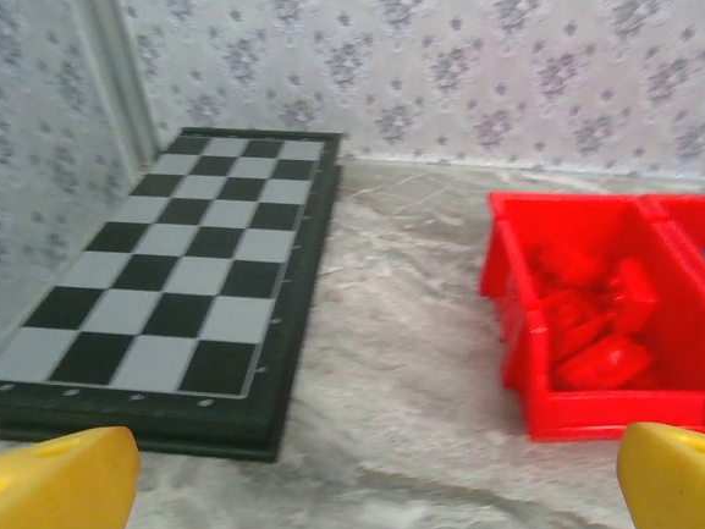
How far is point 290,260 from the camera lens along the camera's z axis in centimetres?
36.8

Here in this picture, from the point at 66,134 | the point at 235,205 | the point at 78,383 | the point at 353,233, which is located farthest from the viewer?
the point at 66,134

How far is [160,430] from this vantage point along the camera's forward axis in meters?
0.284

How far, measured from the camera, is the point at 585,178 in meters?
0.538

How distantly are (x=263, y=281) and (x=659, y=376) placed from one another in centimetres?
28.7

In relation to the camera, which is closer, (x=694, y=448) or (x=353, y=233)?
(x=694, y=448)

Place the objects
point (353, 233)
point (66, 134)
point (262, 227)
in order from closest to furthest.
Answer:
1. point (262, 227)
2. point (353, 233)
3. point (66, 134)

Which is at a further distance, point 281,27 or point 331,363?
point 281,27

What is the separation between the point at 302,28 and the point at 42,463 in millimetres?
523

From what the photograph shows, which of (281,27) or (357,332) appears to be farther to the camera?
(281,27)

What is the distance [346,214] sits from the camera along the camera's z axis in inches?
19.18

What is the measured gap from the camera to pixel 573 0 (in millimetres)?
465

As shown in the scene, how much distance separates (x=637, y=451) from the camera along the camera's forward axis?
0.084 m

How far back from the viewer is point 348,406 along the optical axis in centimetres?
31.8

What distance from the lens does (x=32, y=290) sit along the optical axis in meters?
0.459

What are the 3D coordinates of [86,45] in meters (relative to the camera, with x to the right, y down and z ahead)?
(-0.279, -0.229, 0.510)

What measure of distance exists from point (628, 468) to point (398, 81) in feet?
1.675

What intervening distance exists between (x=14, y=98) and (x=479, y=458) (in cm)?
47.8

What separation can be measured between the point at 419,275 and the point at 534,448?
0.172 metres

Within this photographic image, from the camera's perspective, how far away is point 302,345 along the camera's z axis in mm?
353

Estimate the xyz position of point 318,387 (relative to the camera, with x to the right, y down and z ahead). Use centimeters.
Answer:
(-2.3, 8.5, 32.9)

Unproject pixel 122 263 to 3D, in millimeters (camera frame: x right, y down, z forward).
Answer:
(-174, -1, 367)

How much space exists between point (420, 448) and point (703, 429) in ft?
0.537
